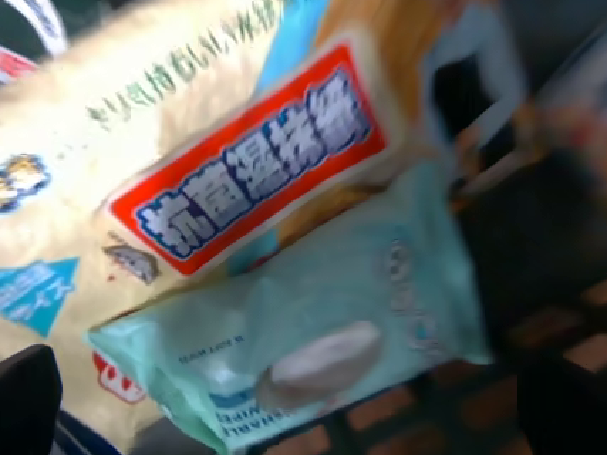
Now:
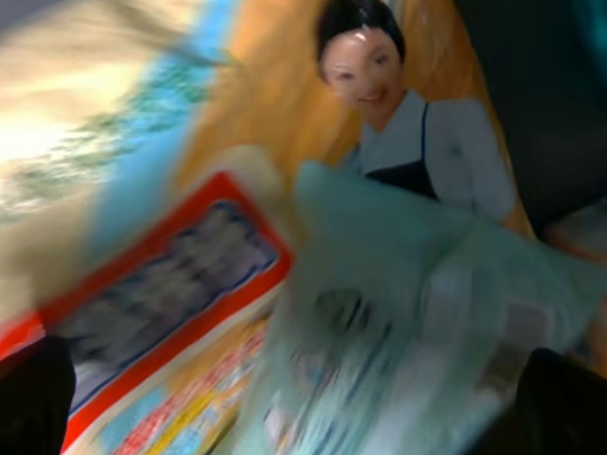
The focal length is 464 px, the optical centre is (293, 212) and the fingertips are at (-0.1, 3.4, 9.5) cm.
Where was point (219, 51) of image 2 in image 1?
out of view
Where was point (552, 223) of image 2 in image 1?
[544, 79]
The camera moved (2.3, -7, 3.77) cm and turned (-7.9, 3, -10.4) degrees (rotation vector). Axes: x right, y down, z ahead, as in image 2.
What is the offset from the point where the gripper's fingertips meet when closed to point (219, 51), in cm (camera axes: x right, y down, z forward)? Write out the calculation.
Same point in image 1: out of view, so can't triangulate
Depth by eye ≈ 8.6 cm
Right of the camera = (x - centre x) * depth / focal length = (219 - 293) * 8.6 / 464 = -1.4 cm
Down from the camera = (y - centre y) * depth / focal length = (51 - 212) * 8.6 / 464 = -3.0 cm
From the fingertips = (right, down, depth) - fingertips = (-1.4, -3.0, 8.6) - (-0.1, 3.4, 9.5) = (-1.3, -6.4, -0.9) cm
Between the fingers? no
